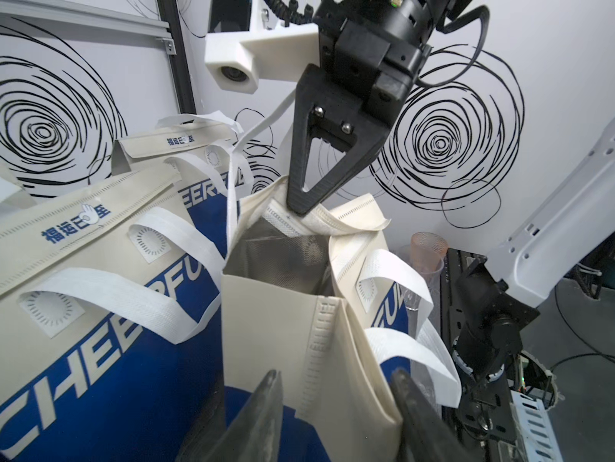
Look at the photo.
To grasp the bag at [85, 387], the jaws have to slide left.
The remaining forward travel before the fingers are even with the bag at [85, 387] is 54 mm.
